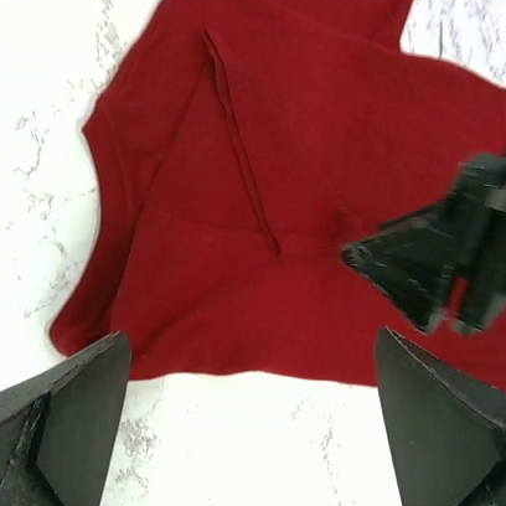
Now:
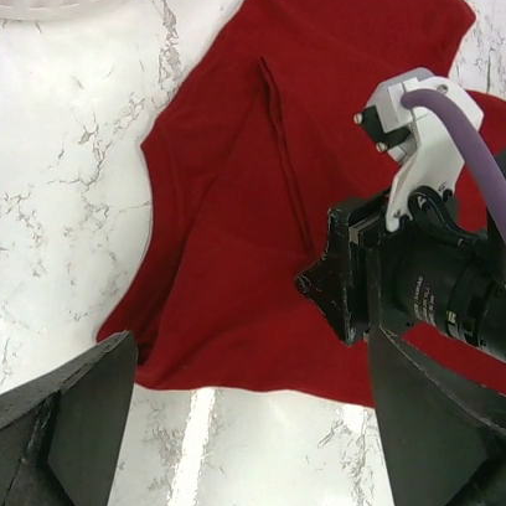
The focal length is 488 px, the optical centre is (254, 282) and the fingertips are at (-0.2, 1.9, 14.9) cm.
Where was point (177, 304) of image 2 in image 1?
[130, 294]
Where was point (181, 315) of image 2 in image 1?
[136, 305]
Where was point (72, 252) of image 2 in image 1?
[16, 246]
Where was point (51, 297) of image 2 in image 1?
out of view
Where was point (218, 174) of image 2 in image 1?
[166, 155]
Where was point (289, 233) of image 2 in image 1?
[243, 213]
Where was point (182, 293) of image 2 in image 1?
[136, 282]
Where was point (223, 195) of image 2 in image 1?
[173, 177]
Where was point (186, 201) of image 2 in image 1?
[134, 186]
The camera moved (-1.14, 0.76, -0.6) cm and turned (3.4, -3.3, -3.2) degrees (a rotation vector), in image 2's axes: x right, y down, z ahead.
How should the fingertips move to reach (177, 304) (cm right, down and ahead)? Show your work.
Match in image 1: (130, 294)
Lens distortion: small
With the camera's turn undone = (130, 294) rotated by (-3.4, 3.3, 3.2) degrees = (158, 317)
Shift in x = 158 - 177 = -19 px
Pixels from centre = 158 - 254 = -96 px
Depth = (focal length × move right - pixels from centre × move ahead) / shift = (488 × (-1.14) - (-96) × (-0.6)) / (-19) = (-556.32 - 57.6) / (-19) = -613.92 / (-19) = 32.3 cm
Right of the camera = (x - centre x) × depth / focal length = (177 - 254) × 32.3 / 488 = -5.1 cm
Down from the camera = (y - centre y) × depth / focal length = (304 - 282) × 32.3 / 488 = 1.5 cm
Offset = (right, down, depth) - fingertips = (-5.1, 1.5, 32.3) - (-0.2, 1.9, 14.9) = (-4.9, -0.4, 17.4) cm
Between the fingers? no
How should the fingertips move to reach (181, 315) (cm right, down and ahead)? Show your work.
Match in image 1: (136, 305)
Lens distortion: small
With the camera's turn undone = (136, 305) rotated by (-3.4, 3.3, 3.2) degrees = (163, 328)
Shift in x = 163 - 181 = -18 px
Pixels from centre = 163 - 254 = -91 px
Depth = (focal length × move right - pixels from centre × move ahead) / shift = (488 × (-1.14) - (-91) × (-0.6)) / (-18) = (-556.32 - 54.6) / (-18) = -610.92 / (-18) = 33.9 cm
Right of the camera = (x - centre x) × depth / focal length = (181 - 254) × 33.9 / 488 = -5.1 cm
Down from the camera = (y - centre y) × depth / focal length = (315 - 282) × 33.9 / 488 = 2.3 cm
Offset = (right, down, depth) - fingertips = (-5.1, 2.3, 33.9) - (-0.2, 1.9, 14.9) = (-4.9, 0.4, 19.0) cm
Between the fingers? no
